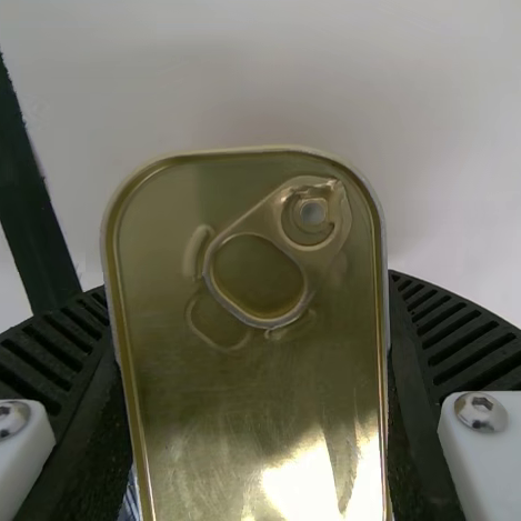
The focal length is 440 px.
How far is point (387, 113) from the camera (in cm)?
14.5
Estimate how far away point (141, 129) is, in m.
0.143
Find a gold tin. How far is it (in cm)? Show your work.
Position in the image: (246, 271)
Edge pixels: (115, 335), (387, 333)
Apparent size = sqrt((387 - 115)^2 + (335 - 333)^2) = 272 px
Physical size ≈ 5.3 cm
Distance from the camera = focal length * physical size / apparent size = 440 * 5.3 / 272 = 8.6 cm
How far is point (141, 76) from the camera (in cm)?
14.1
